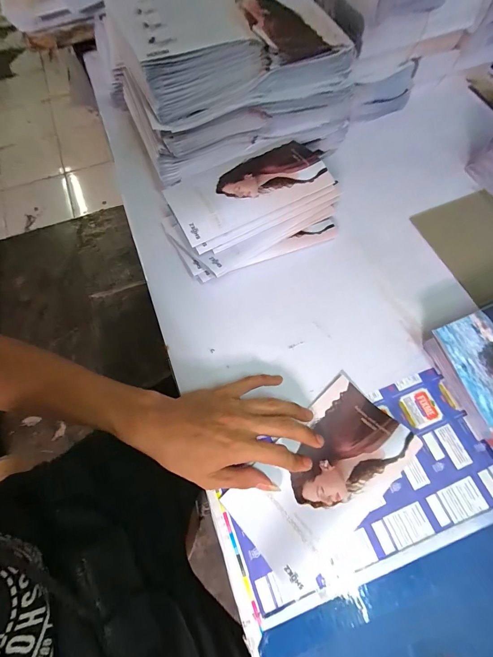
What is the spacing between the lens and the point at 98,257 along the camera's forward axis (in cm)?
143.4

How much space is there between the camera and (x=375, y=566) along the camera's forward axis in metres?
0.28

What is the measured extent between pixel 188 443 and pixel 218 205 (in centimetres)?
24.5

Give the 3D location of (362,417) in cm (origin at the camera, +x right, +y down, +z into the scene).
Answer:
(11.9, 9.0, 32.5)

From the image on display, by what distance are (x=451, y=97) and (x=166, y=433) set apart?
0.66 metres

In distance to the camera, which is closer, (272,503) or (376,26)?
(272,503)

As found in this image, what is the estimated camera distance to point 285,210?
0.36 meters

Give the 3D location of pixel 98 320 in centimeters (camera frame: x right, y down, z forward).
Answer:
(-63.7, -3.6, 137.3)

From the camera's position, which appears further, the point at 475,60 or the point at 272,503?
the point at 475,60

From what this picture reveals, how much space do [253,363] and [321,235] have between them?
0.607 ft

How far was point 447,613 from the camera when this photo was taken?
26.6 centimetres

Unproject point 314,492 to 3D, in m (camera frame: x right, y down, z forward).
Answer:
(0.064, 0.153, 0.297)

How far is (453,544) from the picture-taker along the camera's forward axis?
285 millimetres

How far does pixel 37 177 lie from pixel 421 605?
82.58 inches

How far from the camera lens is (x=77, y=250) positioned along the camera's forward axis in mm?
1453

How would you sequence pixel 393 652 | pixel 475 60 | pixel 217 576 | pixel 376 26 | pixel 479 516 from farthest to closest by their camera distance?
1. pixel 217 576
2. pixel 475 60
3. pixel 376 26
4. pixel 479 516
5. pixel 393 652

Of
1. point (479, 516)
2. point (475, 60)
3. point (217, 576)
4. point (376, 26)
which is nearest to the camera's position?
point (479, 516)

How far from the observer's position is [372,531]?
29.0 cm

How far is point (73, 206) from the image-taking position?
163.8cm

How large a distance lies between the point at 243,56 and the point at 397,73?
28.1cm

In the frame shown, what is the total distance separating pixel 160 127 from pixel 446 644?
20.92 inches

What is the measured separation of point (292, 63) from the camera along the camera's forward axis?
322mm

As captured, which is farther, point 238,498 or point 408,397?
point 408,397
